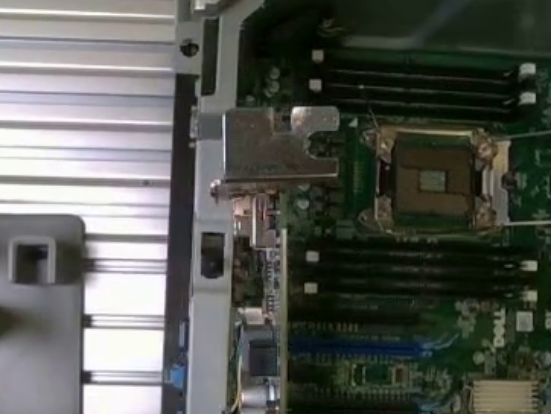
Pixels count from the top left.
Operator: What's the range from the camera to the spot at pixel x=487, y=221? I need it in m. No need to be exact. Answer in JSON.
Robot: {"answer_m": 0.43}
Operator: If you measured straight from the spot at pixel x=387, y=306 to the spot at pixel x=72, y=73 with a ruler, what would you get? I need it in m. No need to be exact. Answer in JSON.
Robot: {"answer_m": 0.28}
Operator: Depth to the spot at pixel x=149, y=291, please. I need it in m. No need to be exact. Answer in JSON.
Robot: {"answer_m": 0.41}
